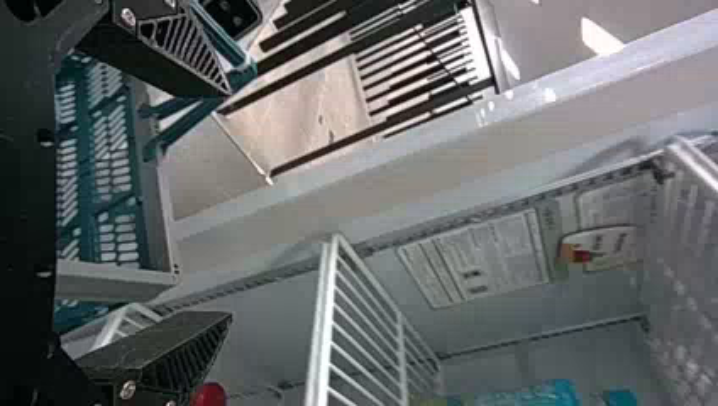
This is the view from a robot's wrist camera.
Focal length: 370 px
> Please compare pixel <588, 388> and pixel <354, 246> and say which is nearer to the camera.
pixel <354, 246>
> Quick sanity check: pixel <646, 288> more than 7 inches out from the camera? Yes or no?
yes
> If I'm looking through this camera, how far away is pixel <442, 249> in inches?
15.1
